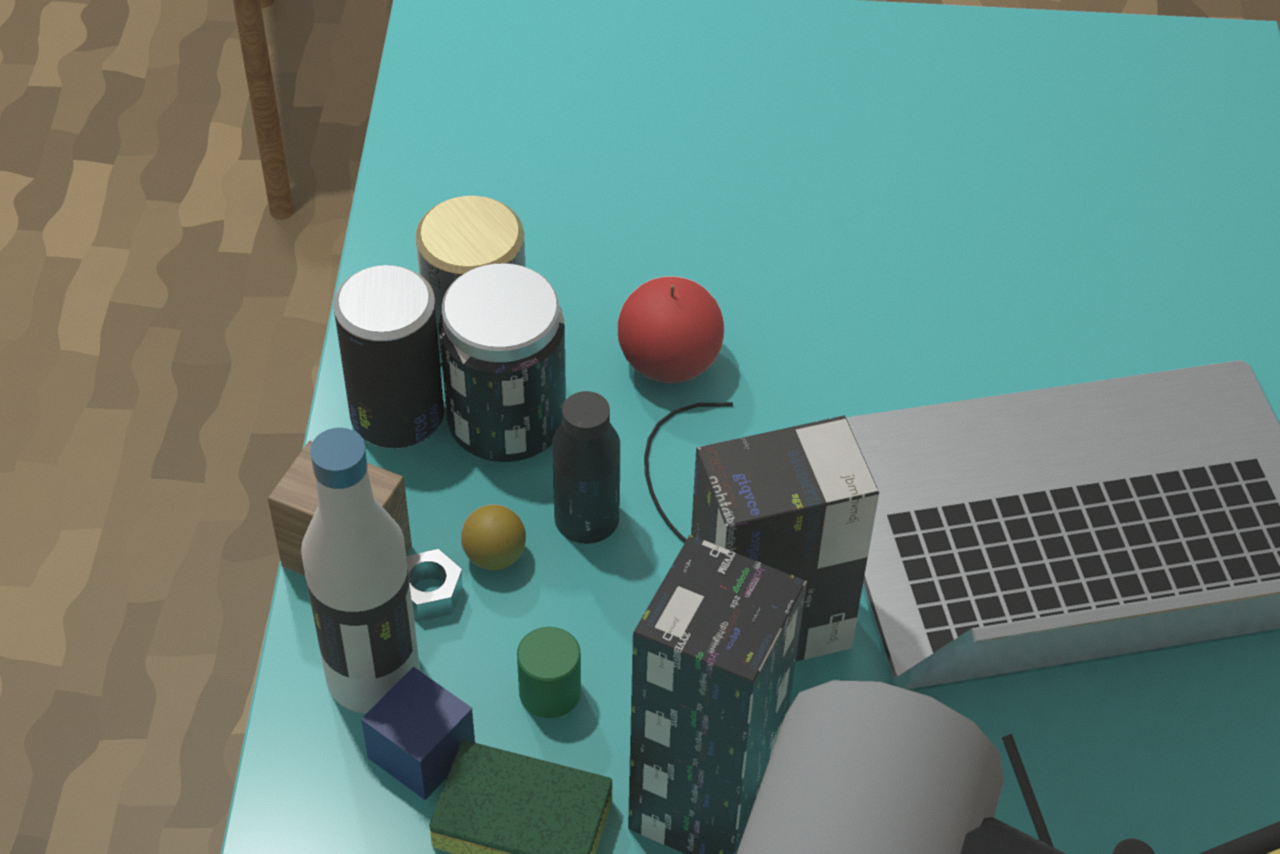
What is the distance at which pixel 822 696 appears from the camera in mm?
633

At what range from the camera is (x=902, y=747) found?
0.612 m

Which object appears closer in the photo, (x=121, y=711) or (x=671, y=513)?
(x=671, y=513)

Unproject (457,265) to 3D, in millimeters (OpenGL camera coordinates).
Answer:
(-122, 108, -1391)

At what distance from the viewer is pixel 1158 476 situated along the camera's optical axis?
55.56 inches

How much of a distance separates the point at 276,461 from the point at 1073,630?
121.7 centimetres

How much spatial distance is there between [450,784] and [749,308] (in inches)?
17.85

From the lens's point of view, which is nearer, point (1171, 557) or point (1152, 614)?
point (1152, 614)

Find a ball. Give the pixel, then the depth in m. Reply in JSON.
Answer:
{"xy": [493, 537], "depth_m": 1.339}

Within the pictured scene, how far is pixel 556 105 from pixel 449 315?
1.176 ft

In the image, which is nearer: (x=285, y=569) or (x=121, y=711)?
(x=285, y=569)

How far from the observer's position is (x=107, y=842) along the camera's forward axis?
1.907m

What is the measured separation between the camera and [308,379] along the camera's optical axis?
225.7 centimetres

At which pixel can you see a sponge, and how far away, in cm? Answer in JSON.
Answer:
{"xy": [518, 805], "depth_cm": 123.2}

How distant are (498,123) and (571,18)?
0.454 ft

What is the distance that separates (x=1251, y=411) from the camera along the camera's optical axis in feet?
4.756

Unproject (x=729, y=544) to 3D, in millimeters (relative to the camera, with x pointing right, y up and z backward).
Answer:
(52, -68, -1202)

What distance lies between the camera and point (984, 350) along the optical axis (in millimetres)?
1497

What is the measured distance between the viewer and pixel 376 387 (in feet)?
4.514
